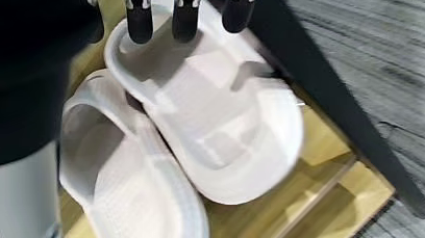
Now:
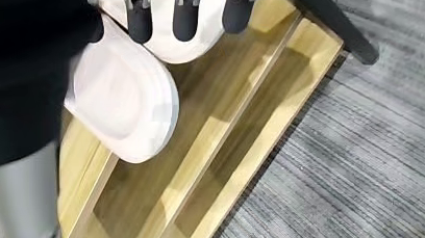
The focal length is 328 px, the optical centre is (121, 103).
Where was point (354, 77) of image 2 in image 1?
[402, 228]
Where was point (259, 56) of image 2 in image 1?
[302, 190]
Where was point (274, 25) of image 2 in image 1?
[323, 161]
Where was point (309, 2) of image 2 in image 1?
[370, 152]
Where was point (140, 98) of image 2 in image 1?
[165, 224]
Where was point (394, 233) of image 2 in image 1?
out of view
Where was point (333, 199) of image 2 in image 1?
out of view
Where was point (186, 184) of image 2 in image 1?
out of view
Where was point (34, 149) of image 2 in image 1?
on the gripper
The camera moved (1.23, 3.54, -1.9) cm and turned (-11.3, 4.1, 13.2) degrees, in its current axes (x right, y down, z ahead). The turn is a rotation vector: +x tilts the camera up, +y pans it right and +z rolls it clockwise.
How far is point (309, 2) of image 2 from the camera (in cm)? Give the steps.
Same point in image 1: (370, 152)
Lens distortion: small
Corrected for the turn = (370, 152) rotated by (11.3, -4.1, -13.2) degrees = (334, 34)
Disparity in y = 34 - 2 = 32 px
Pixels from centre = 34 - 103 = -69 px
Depth = (focal length * move down - pixels from centre * move ahead) / disparity = (328 * 3.54 - (-69) * (-1.9)) / 32 = (1161.12 - 131.1) / 32 = 1030.02 / 32 = 32.2 cm
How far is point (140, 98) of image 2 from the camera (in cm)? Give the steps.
Same point in image 1: (165, 224)
Lens distortion: small
Corrected for the turn = (165, 224) rotated by (11.3, -4.1, -13.2) degrees = (158, 145)
Disparity in y = 145 - 98 = 47 px
Pixels from centre = 145 - 103 = 42 px
Depth = (focal length * move down - pixels from centre * move ahead) / disparity = (328 * 3.54 - 42 * (-1.9)) / 47 = (1161.12 - (-79.8)) / 47 = 1240.92 / 47 = 26.4 cm
